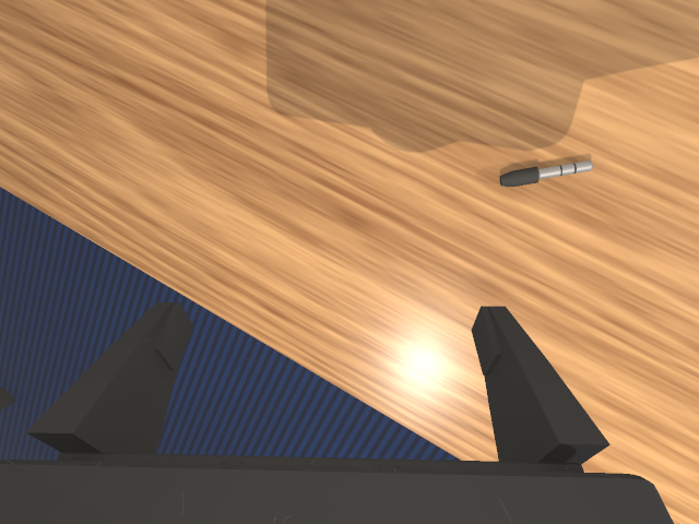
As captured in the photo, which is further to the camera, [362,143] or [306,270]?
[306,270]

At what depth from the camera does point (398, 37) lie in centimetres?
23.1

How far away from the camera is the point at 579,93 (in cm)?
21.3

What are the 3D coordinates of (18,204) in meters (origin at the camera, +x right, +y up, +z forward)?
(-1.326, 0.229, 1.415)

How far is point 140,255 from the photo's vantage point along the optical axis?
318 mm

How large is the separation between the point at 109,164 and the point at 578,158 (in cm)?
36.1

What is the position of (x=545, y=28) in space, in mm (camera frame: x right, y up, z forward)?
(117, 139, 211)

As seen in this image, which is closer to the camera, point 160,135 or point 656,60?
point 656,60

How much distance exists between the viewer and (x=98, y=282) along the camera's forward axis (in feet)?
4.564

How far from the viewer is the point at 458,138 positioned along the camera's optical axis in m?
0.234

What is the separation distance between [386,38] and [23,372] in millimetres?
2142

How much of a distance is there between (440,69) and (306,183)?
119 millimetres

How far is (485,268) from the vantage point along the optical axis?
0.246 metres

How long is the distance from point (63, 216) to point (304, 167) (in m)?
0.244

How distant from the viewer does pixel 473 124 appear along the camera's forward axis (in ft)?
0.756

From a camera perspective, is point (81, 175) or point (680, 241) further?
point (81, 175)

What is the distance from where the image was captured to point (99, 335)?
1446 mm
